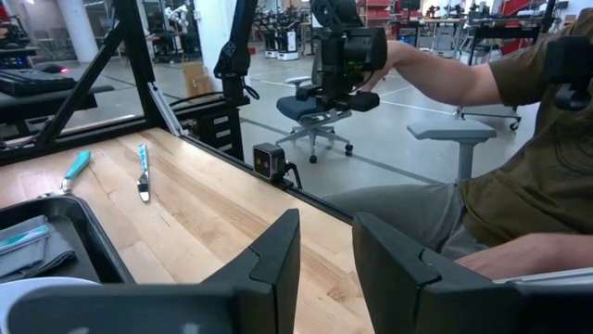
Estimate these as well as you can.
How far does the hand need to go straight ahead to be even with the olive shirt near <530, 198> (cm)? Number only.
27.4
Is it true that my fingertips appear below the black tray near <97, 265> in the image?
no
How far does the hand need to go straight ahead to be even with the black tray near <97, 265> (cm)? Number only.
15.8
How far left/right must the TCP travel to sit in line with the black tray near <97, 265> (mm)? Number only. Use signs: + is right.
-220
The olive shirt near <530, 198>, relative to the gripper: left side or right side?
right
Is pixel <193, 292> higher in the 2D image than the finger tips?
no
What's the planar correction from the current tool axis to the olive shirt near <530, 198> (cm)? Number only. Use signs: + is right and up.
30.6, -12.0
